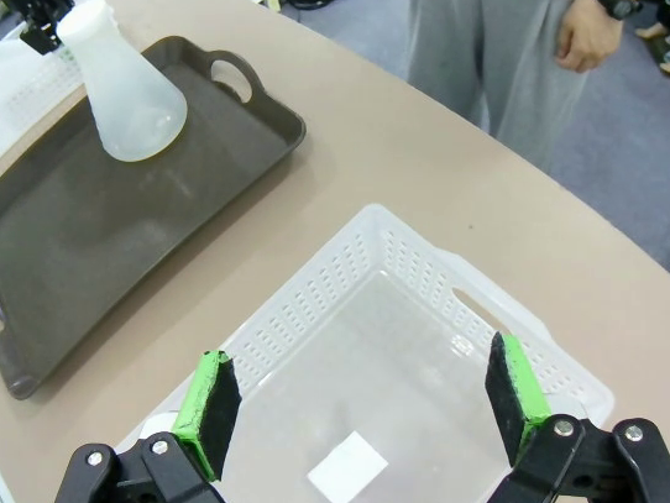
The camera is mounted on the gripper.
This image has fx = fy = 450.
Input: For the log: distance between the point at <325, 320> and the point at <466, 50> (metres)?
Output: The distance is about 0.614 m.
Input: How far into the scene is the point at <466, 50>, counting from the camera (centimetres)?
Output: Maybe 73.2 cm.
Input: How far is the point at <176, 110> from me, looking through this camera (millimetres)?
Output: That's 436 mm.
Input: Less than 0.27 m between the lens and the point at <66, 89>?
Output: No
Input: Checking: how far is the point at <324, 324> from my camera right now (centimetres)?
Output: Estimated at 35.4 cm.
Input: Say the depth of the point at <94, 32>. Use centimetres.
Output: Looks like 31.7 cm.
